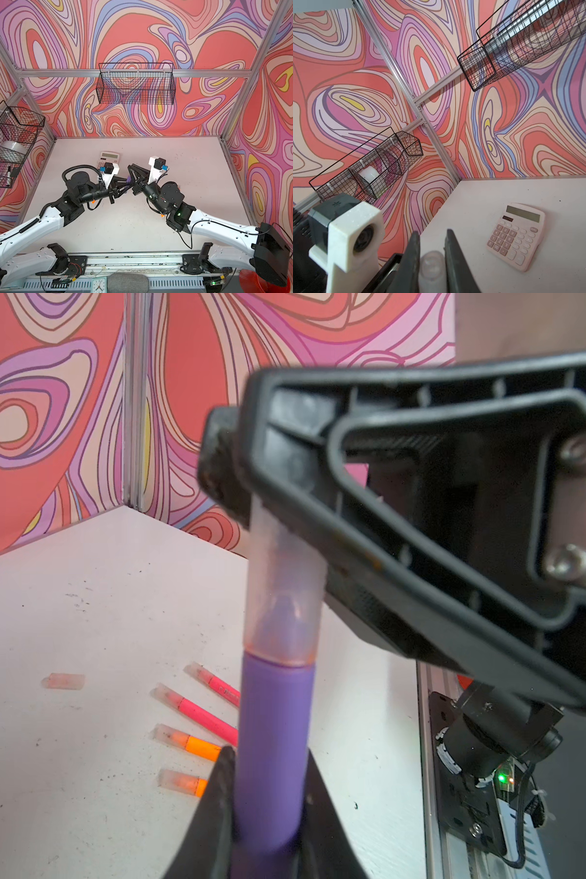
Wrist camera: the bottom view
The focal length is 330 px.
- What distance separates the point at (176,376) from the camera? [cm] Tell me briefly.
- From where the picture was taken, the point at (176,376) is about 65.6 cm away.
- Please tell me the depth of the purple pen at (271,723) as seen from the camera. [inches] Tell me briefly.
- The purple pen at (271,723) appears at a camera distance of 2.5 in.
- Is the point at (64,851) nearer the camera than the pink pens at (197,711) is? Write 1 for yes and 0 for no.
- 1
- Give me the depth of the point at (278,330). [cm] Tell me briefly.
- The point at (278,330) is at a depth of 57.6 cm.
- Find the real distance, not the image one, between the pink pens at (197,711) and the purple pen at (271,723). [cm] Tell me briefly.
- The pink pens at (197,711) and the purple pen at (271,723) are 35.6 cm apart.
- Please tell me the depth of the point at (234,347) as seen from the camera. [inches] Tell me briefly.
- Along the camera's viewing axis, the point at (234,347) is 23.9 in out.
